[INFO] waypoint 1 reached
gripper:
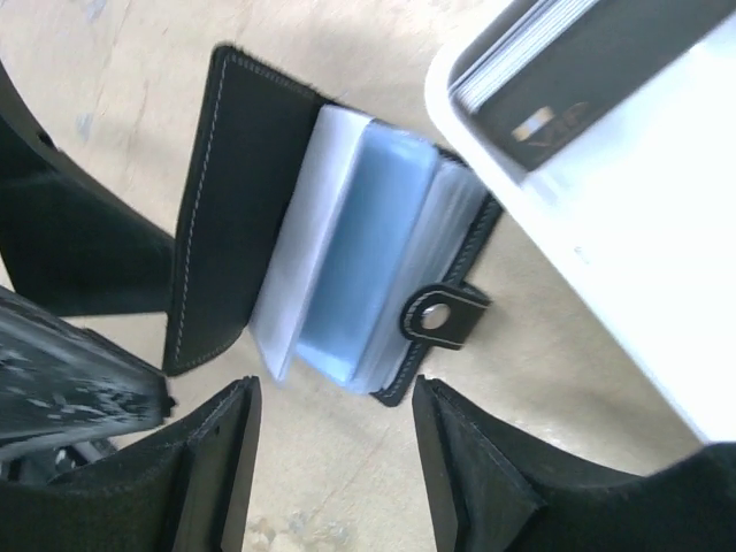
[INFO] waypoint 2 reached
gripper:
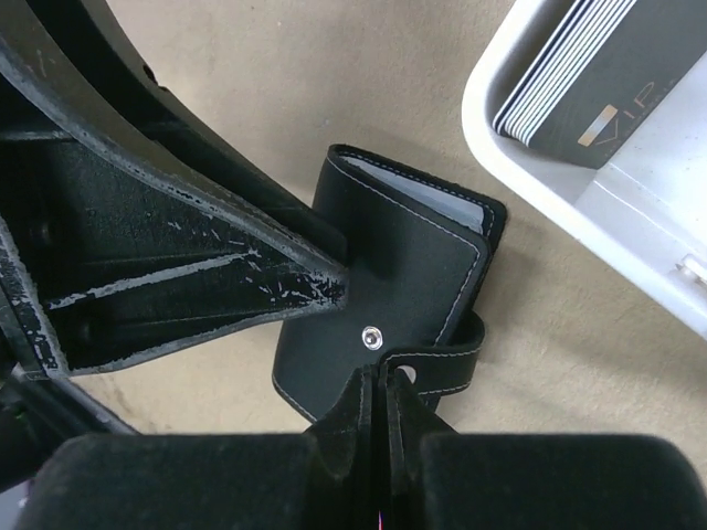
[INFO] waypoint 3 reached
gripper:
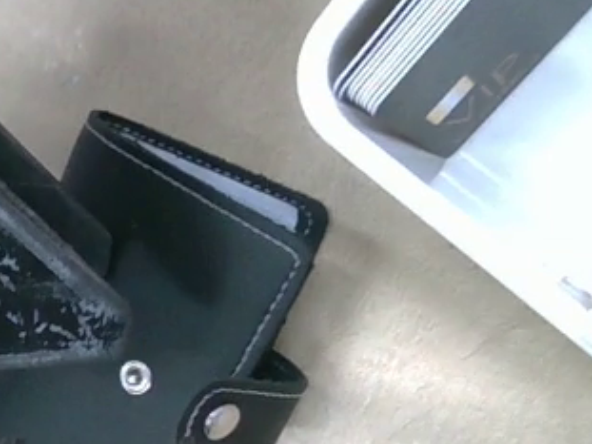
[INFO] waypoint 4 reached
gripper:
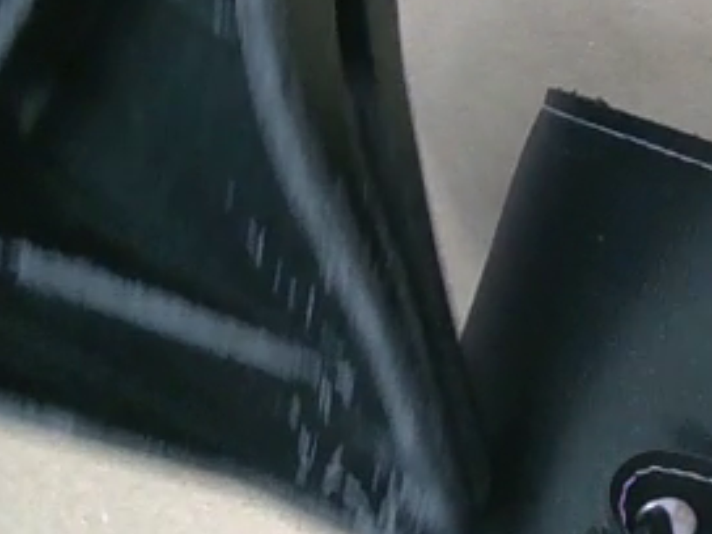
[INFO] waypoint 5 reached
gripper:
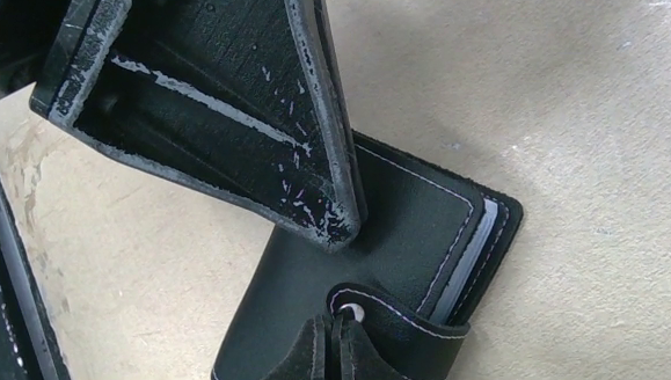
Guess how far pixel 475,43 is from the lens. 17.3 cm.
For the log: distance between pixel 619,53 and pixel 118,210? 23.5 cm.
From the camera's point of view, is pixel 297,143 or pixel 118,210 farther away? Pixel 118,210.
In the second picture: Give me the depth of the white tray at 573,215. 9.5 cm.
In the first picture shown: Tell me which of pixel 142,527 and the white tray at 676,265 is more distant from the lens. The white tray at 676,265.
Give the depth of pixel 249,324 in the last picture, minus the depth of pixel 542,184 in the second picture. 8.0 cm.
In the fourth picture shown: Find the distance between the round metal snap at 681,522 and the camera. 14.4 cm.
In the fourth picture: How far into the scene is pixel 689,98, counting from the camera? 18.5 cm.
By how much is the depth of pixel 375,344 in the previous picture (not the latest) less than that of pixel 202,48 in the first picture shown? 11.5 cm.
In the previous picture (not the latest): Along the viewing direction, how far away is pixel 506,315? 17.3 cm.
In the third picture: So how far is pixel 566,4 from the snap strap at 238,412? 11.1 cm.
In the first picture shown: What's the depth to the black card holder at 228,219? 15.6 cm.
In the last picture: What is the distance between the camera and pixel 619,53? 14.9 cm.
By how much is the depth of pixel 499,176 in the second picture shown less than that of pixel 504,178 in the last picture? 6.0 cm.
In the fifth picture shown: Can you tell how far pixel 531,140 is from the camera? 15.9 cm.
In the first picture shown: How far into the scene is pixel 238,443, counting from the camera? 12.2 cm.
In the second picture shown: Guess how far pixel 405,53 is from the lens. 17.2 cm.
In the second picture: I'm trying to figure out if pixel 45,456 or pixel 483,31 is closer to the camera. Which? Pixel 483,31.
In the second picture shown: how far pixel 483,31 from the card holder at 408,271 8.2 cm.
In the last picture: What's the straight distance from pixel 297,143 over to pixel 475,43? 8.2 cm.
